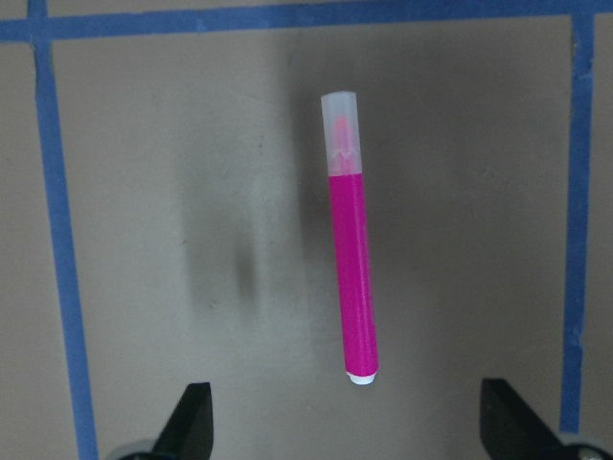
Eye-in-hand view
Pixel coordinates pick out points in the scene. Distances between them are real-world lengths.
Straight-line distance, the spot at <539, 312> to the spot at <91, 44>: 0.240 metres.
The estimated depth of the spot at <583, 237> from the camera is 0.210 metres.
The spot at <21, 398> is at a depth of 0.215 metres.
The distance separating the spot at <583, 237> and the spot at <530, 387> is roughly 0.078 metres.
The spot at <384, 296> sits 0.212 metres from the camera.
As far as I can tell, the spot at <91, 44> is 0.193 metres from the camera.
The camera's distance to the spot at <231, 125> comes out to 0.199 metres.
